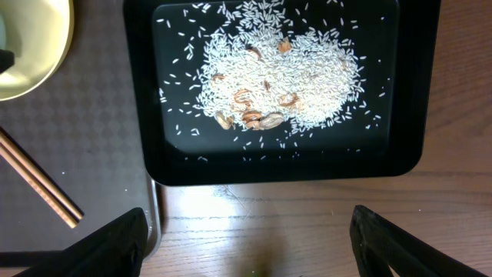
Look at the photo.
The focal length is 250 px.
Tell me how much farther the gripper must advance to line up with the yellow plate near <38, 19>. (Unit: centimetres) 19.8 centimetres forward.
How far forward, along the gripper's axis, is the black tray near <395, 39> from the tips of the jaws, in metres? That'd be 0.202 metres.
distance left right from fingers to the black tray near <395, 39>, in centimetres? Roughly 15.4 centimetres to the right for the black tray near <395, 39>.
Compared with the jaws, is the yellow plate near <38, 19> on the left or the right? I'm going with left.
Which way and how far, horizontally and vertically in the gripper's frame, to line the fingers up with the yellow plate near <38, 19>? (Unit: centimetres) In the gripper's own frame, pointing the fingers straight at the yellow plate near <38, 19> calls for a shift of 20.5 centimetres to the left and 7.6 centimetres up.
